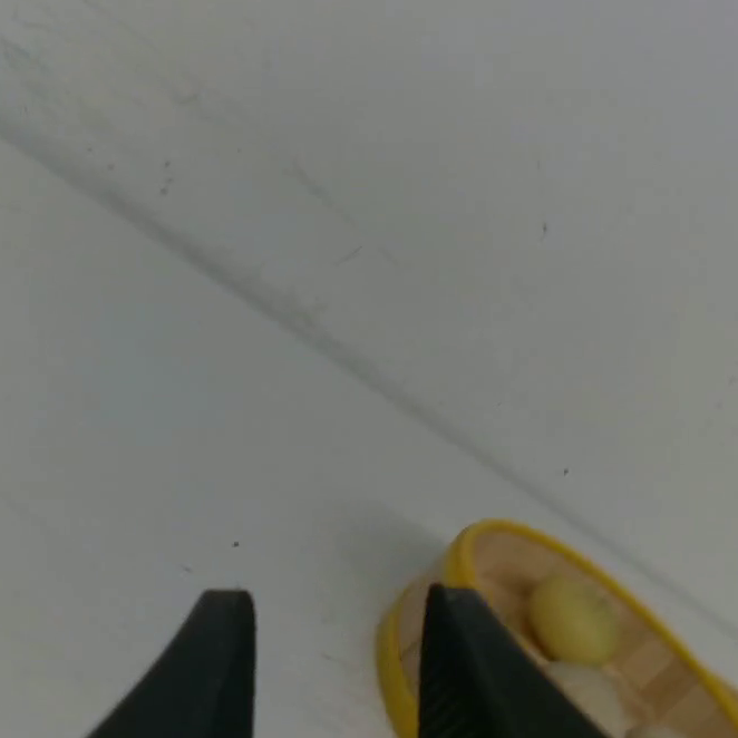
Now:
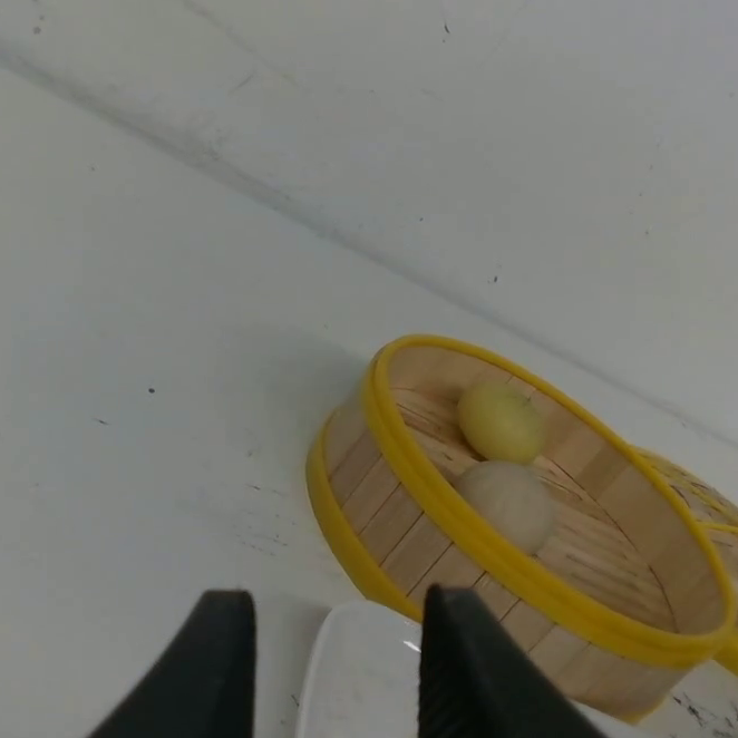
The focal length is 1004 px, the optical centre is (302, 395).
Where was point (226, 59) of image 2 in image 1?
[334, 236]
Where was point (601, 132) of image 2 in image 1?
[686, 345]
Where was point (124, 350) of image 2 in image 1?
[213, 500]
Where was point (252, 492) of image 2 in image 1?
[323, 660]
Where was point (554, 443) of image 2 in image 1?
[625, 650]
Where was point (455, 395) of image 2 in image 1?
[528, 586]
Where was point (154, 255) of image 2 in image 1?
[247, 411]
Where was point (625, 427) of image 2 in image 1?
[689, 642]
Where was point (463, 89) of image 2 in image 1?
[555, 290]
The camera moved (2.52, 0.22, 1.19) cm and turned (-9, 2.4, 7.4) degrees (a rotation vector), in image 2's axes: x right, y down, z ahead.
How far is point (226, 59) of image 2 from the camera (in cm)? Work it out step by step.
Same point in image 1: (334, 236)
Lens distortion: small
Corrected for the turn = (334, 236) rotated by (9, -2.4, -7.4) degrees = (260, 69)
Shift in x = 260 - 226 = 34 px
Pixels from centre = 260 - 302 = -42 px
Depth = (focal length * move right - pixels from centre * move ahead) / shift = (1004 * 2.52 - (-42) * 1.19) / 34 = (2530.08 - (-49.98)) / 34 = 2580.06 / 34 = 75.9 cm
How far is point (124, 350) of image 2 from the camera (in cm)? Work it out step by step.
Same point in image 1: (213, 500)
Lens distortion: small
Corrected for the turn = (213, 500) rotated by (9, -2.4, -7.4) degrees = (175, 356)
Shift in x = 175 - 124 = 51 px
Pixels from centre = 175 - 302 = -127 px
Depth = (focal length * move right - pixels from centre * move ahead) / shift = (1004 * 2.52 - (-127) * 1.19) / 51 = (2530.08 - (-151.13)) / 51 = 2681.21 / 51 = 52.6 cm
